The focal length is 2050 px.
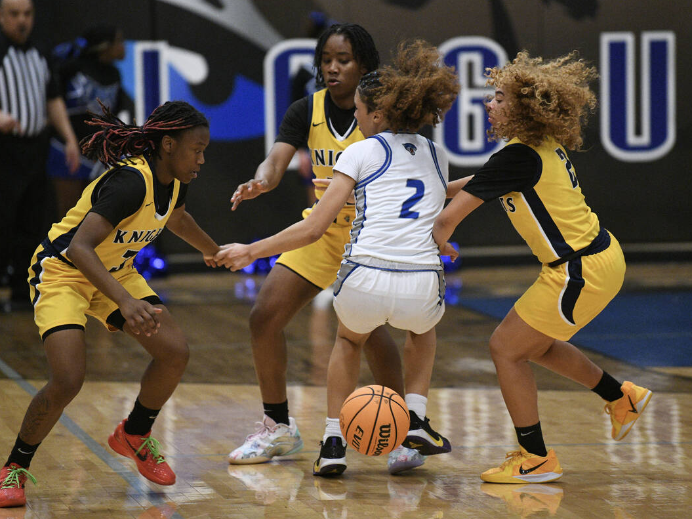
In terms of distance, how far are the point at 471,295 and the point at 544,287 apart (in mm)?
10116

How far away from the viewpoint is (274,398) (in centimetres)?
910

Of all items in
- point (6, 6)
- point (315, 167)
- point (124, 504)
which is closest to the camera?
point (124, 504)

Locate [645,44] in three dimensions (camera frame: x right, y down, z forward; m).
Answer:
(3.15, -2.26, 21.49)

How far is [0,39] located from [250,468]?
955 centimetres

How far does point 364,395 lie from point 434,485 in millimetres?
459

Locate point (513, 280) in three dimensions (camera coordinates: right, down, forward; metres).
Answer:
(1.65, 0.21, 20.06)

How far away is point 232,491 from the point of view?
7932 mm

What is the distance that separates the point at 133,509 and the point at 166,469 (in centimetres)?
60

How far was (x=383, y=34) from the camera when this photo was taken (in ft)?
68.6

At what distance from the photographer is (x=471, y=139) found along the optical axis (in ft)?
69.4

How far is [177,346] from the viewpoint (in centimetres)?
803

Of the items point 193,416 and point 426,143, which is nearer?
point 426,143

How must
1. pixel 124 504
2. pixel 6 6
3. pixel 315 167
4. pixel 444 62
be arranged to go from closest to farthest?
pixel 124 504 < pixel 315 167 < pixel 6 6 < pixel 444 62

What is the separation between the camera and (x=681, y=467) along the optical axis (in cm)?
840

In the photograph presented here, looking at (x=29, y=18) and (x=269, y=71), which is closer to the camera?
(x=29, y=18)

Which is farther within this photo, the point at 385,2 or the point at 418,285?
the point at 385,2

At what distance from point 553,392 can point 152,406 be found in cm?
364

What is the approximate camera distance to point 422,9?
69.1 feet

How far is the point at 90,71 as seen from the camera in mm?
19414

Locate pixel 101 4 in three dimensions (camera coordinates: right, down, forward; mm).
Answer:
(-2407, -2510, 20148)

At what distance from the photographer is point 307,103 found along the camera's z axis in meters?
9.48

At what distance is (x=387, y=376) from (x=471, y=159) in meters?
12.2
